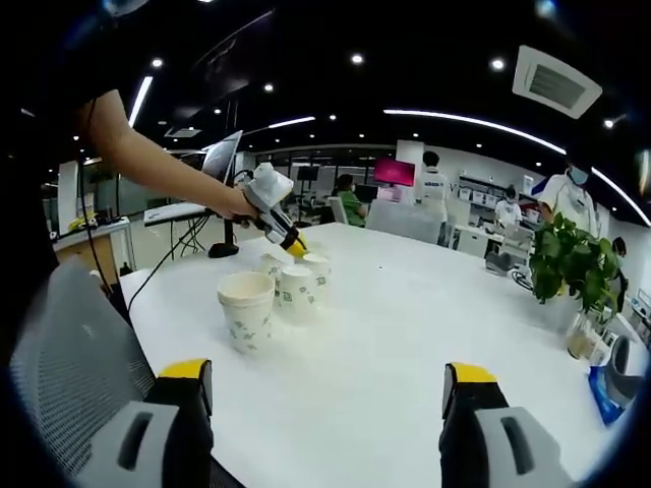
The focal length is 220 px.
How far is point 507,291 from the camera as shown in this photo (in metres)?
0.543

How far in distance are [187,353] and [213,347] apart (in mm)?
41

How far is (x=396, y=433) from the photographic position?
0.164 m

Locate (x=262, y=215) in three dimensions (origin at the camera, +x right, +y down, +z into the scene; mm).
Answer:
(-116, -87, 379)

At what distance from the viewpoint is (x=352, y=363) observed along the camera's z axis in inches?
10.69

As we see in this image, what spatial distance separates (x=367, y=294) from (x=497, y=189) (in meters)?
5.206

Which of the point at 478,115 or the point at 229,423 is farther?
the point at 478,115

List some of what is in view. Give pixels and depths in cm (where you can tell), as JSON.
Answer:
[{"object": "grey mesh chair", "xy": [71, 346]}, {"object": "table", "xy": [407, 325], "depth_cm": 36.5}]

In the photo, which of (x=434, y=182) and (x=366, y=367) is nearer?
(x=366, y=367)

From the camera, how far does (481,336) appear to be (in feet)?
1.069

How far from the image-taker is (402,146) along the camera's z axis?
4478 millimetres

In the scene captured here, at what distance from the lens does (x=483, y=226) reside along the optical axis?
11.414ft

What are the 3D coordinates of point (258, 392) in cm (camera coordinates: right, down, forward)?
(-7.7, 15.1, 20.6)

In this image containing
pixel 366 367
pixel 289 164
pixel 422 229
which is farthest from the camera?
pixel 289 164

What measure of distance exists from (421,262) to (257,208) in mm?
614

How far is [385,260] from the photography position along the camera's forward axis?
0.720m

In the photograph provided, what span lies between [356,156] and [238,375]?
5.384 m

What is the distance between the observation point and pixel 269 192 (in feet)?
1.178
